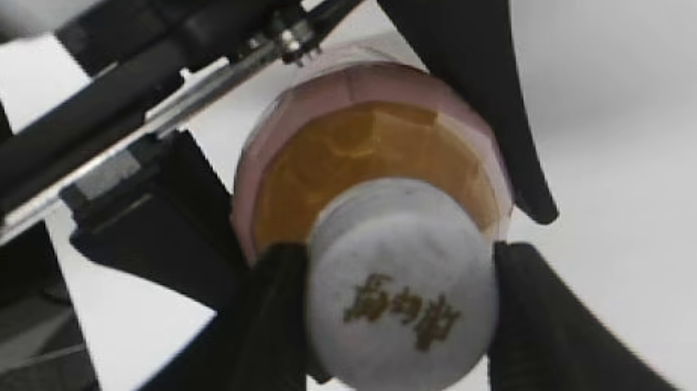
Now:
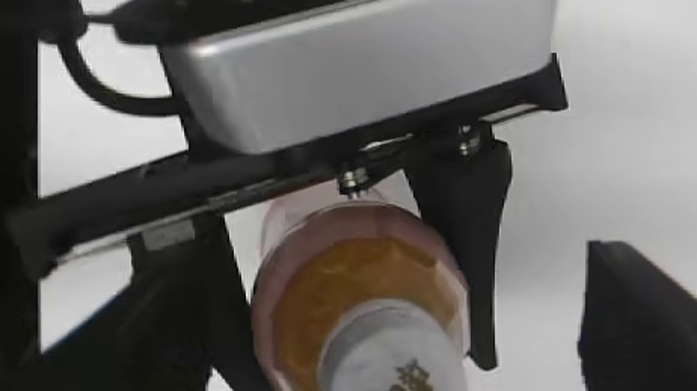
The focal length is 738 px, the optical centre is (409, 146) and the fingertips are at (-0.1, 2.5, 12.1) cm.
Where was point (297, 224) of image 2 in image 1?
[265, 117]
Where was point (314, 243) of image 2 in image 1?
[280, 134]
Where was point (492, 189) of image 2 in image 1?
out of view
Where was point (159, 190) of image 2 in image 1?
[70, 123]
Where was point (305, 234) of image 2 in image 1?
[271, 127]
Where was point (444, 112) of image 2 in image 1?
out of view
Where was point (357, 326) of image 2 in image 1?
[336, 220]
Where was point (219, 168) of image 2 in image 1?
[130, 72]
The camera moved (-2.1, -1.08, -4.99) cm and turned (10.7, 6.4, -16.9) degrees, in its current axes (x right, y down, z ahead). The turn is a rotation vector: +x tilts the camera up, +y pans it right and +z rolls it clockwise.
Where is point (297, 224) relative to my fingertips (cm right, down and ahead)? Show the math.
Match in image 1: (265, 117)
Lens distortion: small
Corrected for the turn = (265, 117) rotated by (-10.7, -6.4, 16.9) degrees = (172, 200)
Parallax in x = 172 - 297 = -125 px
Pixels from centre = 172 - 409 = -237 px
Depth = (focal length * move right - pixels from centre * move ahead) / parallax = (738 * (-2.1) - (-237) * (-4.99)) / (-125) = (-1549.8 - 1182.63) / (-125) = -2732.43 / (-125) = 21.9 cm
Right of the camera = (x - centre x) * depth / focal length = (297 - 409) * 21.9 / 738 = -3.3 cm
Down from the camera = (y - centre y) * depth / focal length = (224 - 146) * 21.9 / 738 = 2.3 cm
From the fingertips = (right, down, depth) - fingertips = (-3.3, 2.3, 21.9) - (-0.1, 2.5, 12.1) = (-3.2, -0.2, 9.8) cm
Is that point where the fingertips would close? no
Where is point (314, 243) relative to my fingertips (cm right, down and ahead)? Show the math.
Match in image 1: (280, 134)
Lens distortion: small
Corrected for the turn = (280, 134) rotated by (-10.7, -6.4, 16.9) degrees = (181, 222)
Parallax in x = 181 - 314 = -133 px
Pixels from centre = 181 - 409 = -228 px
Depth = (focal length * move right - pixels from centre * move ahead) / parallax = (738 * (-2.1) - (-228) * (-4.99)) / (-133) = (-1549.8 - 1137.72) / (-133) = -2687.52 / (-133) = 20.2 cm
Right of the camera = (x - centre x) * depth / focal length = (314 - 409) * 20.2 / 738 = -2.6 cm
Down from the camera = (y - centre y) * depth / focal length = (243 - 146) * 20.2 / 738 = 2.7 cm
From the fingertips = (right, down, depth) - fingertips = (-2.6, 2.7, 20.2) - (-0.1, 2.5, 12.1) = (-2.5, 0.2, 8.1) cm
Is that point where the fingertips would close? no
